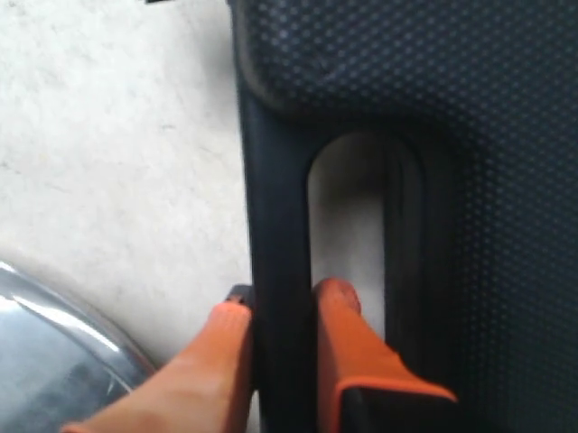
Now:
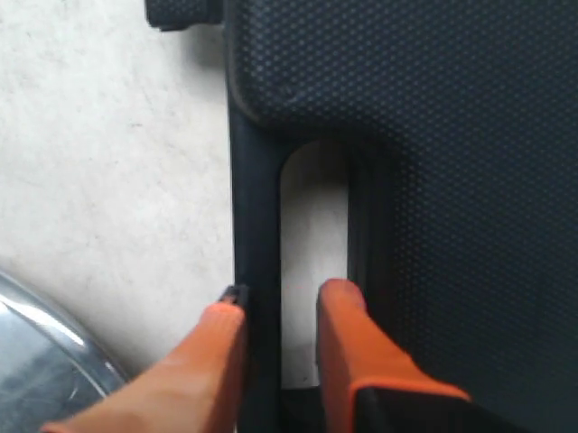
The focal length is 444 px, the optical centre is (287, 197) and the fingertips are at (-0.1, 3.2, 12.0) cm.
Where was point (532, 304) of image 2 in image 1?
out of view
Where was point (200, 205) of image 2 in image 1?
[235, 213]
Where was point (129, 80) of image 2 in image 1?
[160, 78]
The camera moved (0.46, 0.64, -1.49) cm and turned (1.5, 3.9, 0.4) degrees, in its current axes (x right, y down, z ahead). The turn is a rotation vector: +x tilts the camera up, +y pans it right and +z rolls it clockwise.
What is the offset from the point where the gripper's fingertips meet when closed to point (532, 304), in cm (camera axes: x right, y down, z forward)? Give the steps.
Match in image 1: out of view, so can't triangulate
Depth ~ 11.0 cm
Right of the camera = (x - centre x) * depth / focal length = (532 - 287) * 11.0 / 444 = 6.1 cm
Down from the camera = (y - centre y) * depth / focal length = (304 - 197) * 11.0 / 444 = 2.7 cm
From the fingertips = (right, down, depth) - fingertips = (6.1, 2.7, 11.0) - (-0.1, 3.2, 12.0) = (6.2, -0.5, -1.0) cm
Between the fingers? no
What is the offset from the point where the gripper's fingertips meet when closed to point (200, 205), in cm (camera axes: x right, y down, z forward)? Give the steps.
Match in image 1: (235, 213)
Lens distortion: small
With the camera's turn undone = (235, 213) rotated by (-1.5, -3.9, -0.4) degrees = (204, 225)
Parallax in y = 225 - 205 = 20 px
Pixels from centre = 225 - 197 = 28 px
Depth = (focal length * move down - pixels from centre * move ahead) / parallax = (444 * 0.64 - 28 * (-1.49)) / 20 = (284.16 - (-41.72)) / 20 = 325.88 / 20 = 16.3 cm
Right of the camera = (x - centre x) * depth / focal length = (200 - 287) * 16.3 / 444 = -3.2 cm
Down from the camera = (y - centre y) * depth / focal length = (205 - 197) * 16.3 / 444 = 0.3 cm
From the fingertips = (right, down, depth) - fingertips = (-3.2, 0.3, 16.3) - (-0.1, 3.2, 12.0) = (-3.1, -2.9, 4.3) cm
Between the fingers? no
